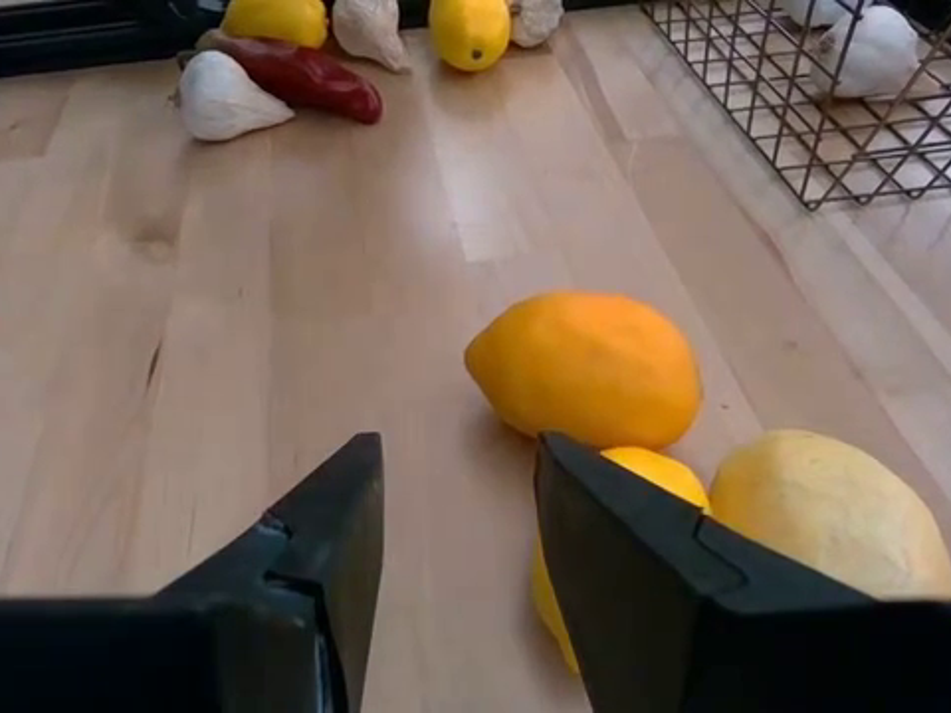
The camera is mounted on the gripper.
Are my finger tips less than 15 centimetres off from the orange fruit at 583,367? True or false?
Answer:
true
